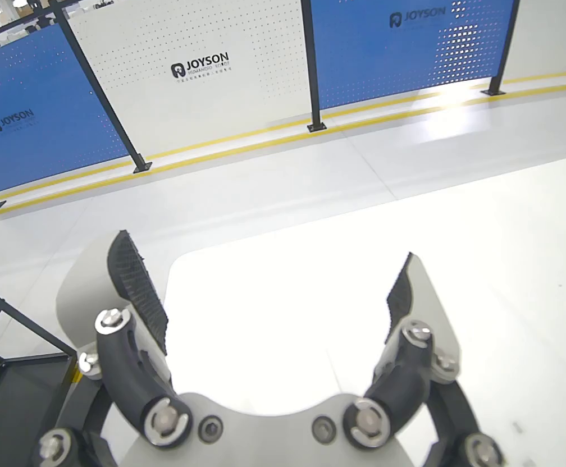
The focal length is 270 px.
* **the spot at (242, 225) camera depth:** 1.49 metres.
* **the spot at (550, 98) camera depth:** 1.94 metres.
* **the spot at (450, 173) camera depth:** 1.49 metres.
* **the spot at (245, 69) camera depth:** 1.82 metres.
